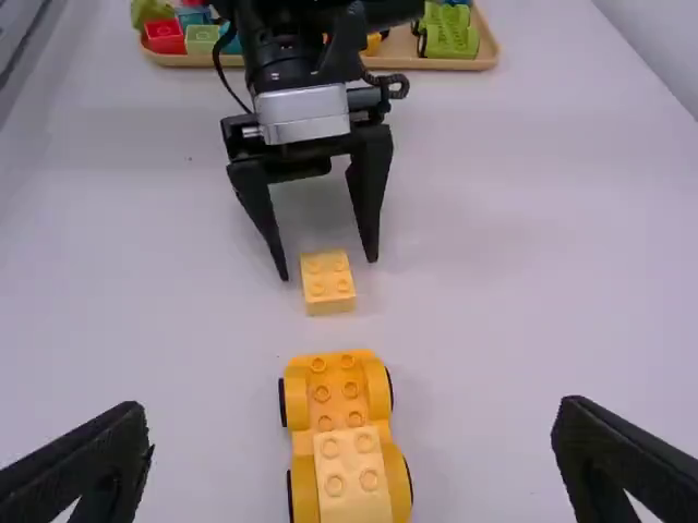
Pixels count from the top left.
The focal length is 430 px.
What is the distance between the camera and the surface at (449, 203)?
348 millimetres
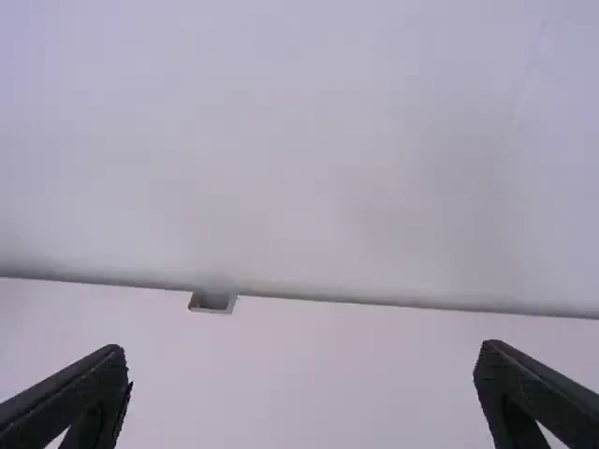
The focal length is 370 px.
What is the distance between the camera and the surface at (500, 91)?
300 millimetres
